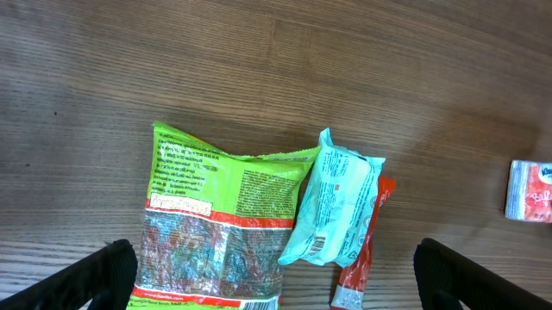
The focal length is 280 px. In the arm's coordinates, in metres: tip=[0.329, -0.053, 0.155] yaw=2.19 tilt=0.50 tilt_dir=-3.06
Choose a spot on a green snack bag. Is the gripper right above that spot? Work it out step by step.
Green snack bag: at (221, 201)
Spot straight below the gripper: (230, 190)
Gap right in the picture: about -0.007 m
Gap up in the picture: about -0.008 m
Picture right, in the arm's axes = (cos(yaw), sin(yaw)) = (cos(2.19), sin(2.19)) = (-0.580, 0.814)
Picture up, in the arm's axes = (-sin(yaw), cos(yaw)) = (-0.814, -0.580)
Move = gap right * picture right + gap up * picture up = -0.007 * (-0.580, 0.814) + (-0.008) * (-0.814, -0.580) = (0.011, -0.001) m
Target = tip + move = (0.329, -0.053) + (0.011, -0.001) = (0.340, -0.054) m
Distance to move = sqrt(0.011^2 + (-0.001)^2) = 0.011 m
Lined up (within 0.02 m)? 0.011 < 0.02, so yes
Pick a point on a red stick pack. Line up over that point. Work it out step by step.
Red stick pack: at (351, 287)
Spot straight below the gripper: (230, 190)
Gap right in the picture: about 0.122 m
Gap up in the picture: about -0.106 m
Picture right, in the arm's axes = (cos(yaw), sin(yaw)) = (cos(2.19), sin(2.19)) = (-0.580, 0.814)
Picture up, in the arm's axes = (-sin(yaw), cos(yaw)) = (-0.814, -0.580)
Move = gap right * picture right + gap up * picture up = 0.122 * (-0.580, 0.814) + (-0.106) * (-0.814, -0.580) = (0.016, 0.161) m
Target = tip + move = (0.329, -0.053) + (0.016, 0.161) = (0.345, 0.108) m
Distance to move = sqrt(0.016^2 + 0.161^2) = 0.162 m
Lined up already (within 0.02 m)? 0.162 >= 0.02, so no
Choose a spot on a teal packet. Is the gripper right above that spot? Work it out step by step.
Teal packet: at (326, 240)
Spot straight below the gripper: (230, 190)
Gap right in the picture: about 0.084 m
Gap up in the picture: about -0.046 m
Picture right, in the arm's axes = (cos(yaw), sin(yaw)) = (cos(2.19), sin(2.19)) = (-0.580, 0.814)
Picture up, in the arm's axes = (-sin(yaw), cos(yaw)) = (-0.814, -0.580)
Move = gap right * picture right + gap up * picture up = 0.084 * (-0.580, 0.814) + (-0.046) * (-0.814, -0.580) = (-0.011, 0.095) m
Target = tip + move = (0.329, -0.053) + (-0.011, 0.095) = (0.318, 0.042) m
Distance to move = sqrt((-0.011)^2 + 0.095^2) = 0.096 m
Lined up (within 0.02 m)? 0.096 >= 0.02, so no
